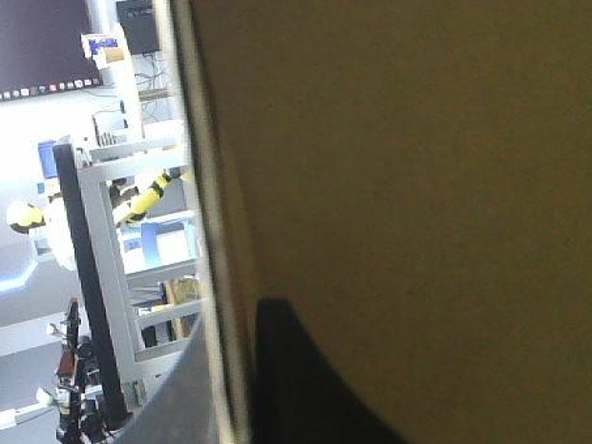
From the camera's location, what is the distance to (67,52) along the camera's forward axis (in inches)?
172.70

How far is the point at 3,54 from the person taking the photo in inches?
168.03

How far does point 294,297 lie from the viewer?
159mm

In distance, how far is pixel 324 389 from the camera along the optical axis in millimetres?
86

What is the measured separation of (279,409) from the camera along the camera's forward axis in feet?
0.270

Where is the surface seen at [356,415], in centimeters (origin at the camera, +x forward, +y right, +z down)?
(8.1, 0.7, 2.3)

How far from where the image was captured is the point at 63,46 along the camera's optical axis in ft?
14.328

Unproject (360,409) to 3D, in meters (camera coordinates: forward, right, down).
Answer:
(0.082, 0.008, 0.023)

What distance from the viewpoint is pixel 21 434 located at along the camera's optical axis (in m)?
3.805

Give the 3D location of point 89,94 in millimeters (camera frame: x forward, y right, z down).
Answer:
(4528, -1491, -921)

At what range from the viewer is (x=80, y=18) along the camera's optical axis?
4352mm

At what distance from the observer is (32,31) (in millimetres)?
4283
